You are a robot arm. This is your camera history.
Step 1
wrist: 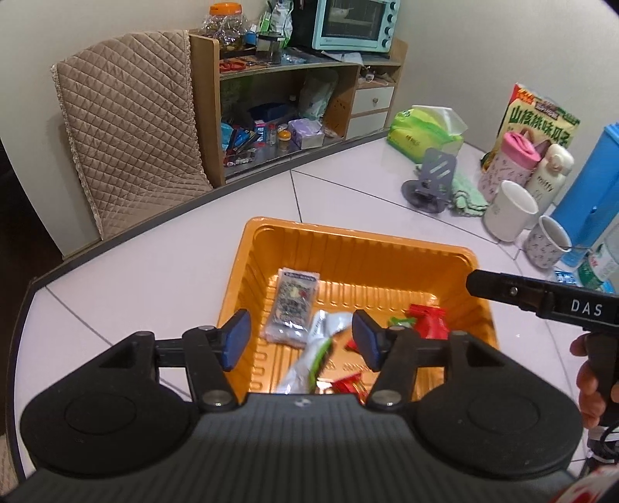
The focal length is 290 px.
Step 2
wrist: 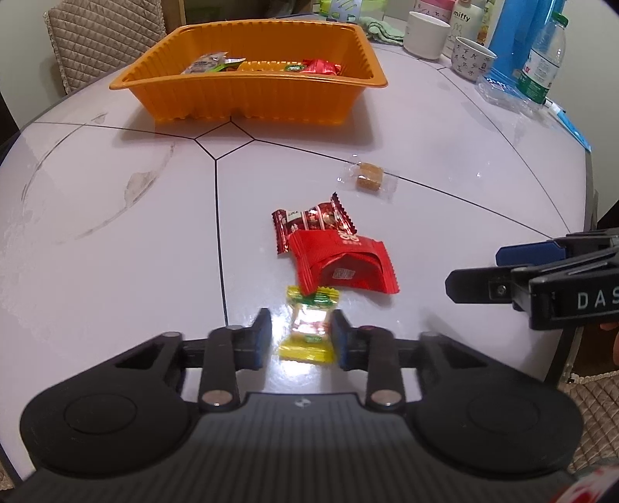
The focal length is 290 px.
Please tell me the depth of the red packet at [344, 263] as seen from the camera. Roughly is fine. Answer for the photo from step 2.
7 in

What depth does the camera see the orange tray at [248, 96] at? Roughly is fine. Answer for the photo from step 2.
10 in

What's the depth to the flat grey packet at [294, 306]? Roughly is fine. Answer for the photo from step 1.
11 in

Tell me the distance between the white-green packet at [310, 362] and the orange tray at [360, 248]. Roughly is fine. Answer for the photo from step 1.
5 in

